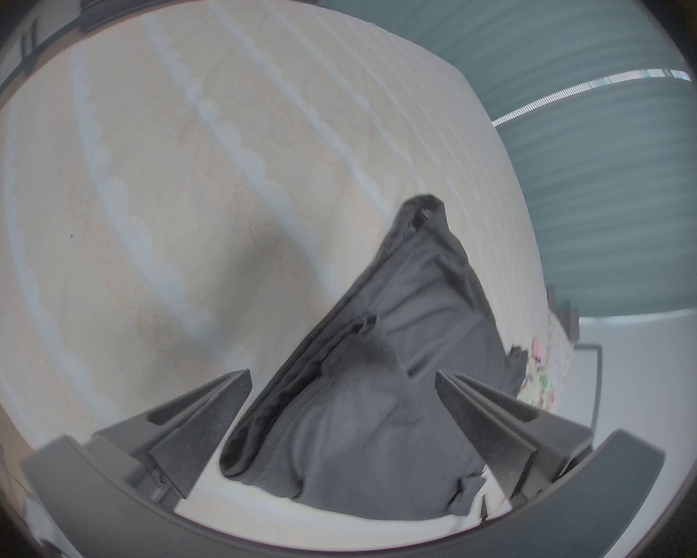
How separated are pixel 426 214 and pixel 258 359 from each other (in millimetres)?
184

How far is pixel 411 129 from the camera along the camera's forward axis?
21.7 cm

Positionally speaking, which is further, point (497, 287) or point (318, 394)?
point (497, 287)

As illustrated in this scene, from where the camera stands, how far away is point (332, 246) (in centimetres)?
13.5

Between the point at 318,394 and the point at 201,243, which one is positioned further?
the point at 318,394

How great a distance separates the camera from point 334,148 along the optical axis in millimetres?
145

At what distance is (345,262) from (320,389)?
0.086 meters

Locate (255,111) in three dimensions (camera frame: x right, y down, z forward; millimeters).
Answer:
(-67, -123, 111)

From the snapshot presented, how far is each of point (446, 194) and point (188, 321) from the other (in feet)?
0.968

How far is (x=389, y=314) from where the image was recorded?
0.154 m

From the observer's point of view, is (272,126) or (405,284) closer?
(272,126)

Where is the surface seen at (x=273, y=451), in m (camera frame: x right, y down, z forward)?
(-0.043, 0.101, 0.089)

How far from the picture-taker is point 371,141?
0.171m

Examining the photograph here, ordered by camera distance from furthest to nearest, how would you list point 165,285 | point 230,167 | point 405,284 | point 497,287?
point 497,287
point 405,284
point 230,167
point 165,285

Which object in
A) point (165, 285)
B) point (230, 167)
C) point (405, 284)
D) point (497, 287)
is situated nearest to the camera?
point (165, 285)

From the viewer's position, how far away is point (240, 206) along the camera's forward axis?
0.102 metres

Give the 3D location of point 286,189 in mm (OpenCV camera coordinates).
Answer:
(-40, -58, 119)

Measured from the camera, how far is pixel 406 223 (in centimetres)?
17.4

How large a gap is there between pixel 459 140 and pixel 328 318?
16.31 inches

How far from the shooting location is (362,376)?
0.133 m

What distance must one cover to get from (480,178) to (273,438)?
0.497m

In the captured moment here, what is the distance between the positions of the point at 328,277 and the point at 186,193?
0.100 m

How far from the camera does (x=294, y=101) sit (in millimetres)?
130
